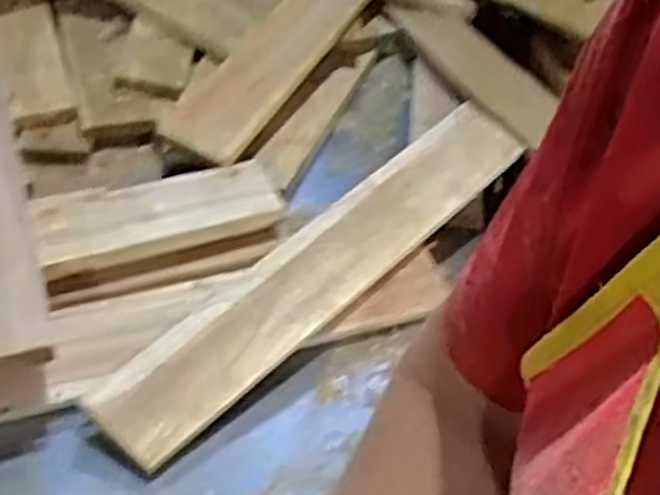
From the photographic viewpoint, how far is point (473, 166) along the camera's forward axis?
88.7 cm

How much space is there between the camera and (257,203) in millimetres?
839

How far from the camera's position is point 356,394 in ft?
2.463

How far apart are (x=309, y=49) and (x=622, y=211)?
870 millimetres

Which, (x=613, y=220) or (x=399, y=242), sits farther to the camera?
(x=399, y=242)

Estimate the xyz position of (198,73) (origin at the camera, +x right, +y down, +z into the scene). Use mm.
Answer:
(-162, -214, 1066)

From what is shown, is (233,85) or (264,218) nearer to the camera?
(264,218)

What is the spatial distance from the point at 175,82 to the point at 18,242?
1.268 feet

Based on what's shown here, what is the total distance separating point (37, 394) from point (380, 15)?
0.701 m

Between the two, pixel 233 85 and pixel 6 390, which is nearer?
pixel 6 390

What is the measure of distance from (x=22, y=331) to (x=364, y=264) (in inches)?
12.06

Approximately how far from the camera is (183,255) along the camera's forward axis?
809mm

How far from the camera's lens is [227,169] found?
2.888 ft

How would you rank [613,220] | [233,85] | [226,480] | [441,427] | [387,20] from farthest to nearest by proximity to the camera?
[387,20] → [233,85] → [226,480] → [441,427] → [613,220]

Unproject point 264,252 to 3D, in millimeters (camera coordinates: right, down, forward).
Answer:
(-63, 5, 835)

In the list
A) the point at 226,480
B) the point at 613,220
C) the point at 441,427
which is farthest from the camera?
the point at 226,480

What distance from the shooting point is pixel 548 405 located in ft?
0.995

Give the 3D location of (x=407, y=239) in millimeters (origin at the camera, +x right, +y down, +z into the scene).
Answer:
(74, -8, 843)

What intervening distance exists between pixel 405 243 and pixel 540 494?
575 millimetres

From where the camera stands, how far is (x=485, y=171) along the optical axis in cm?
89.6

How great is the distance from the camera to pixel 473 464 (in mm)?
425

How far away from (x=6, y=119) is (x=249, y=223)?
0.359 m

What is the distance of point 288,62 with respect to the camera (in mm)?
1072
